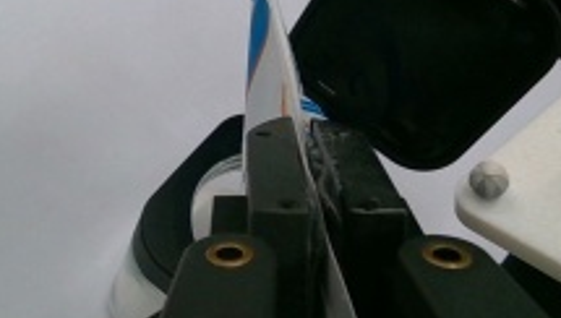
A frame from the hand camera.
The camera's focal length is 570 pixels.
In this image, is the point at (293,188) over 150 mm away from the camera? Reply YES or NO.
NO.
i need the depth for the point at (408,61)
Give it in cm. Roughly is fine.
19 cm.
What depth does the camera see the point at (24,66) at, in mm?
277 mm.
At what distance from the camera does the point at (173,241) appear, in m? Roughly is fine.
0.17 m.
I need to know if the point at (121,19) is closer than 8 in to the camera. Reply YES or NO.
NO.
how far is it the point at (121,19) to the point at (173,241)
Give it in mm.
190 mm.
